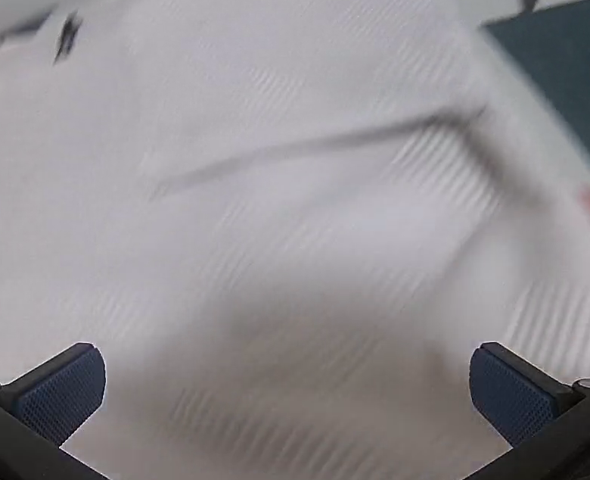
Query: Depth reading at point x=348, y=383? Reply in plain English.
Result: The depth is 8.7 inches.
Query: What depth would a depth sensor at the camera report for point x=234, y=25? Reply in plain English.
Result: Around 15.0 inches.
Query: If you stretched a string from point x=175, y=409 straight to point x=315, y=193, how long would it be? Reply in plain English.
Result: 4.9 inches or so.
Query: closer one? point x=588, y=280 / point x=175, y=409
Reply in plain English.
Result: It's point x=588, y=280.
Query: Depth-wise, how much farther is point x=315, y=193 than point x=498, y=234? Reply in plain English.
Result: Roughly 1.8 inches.
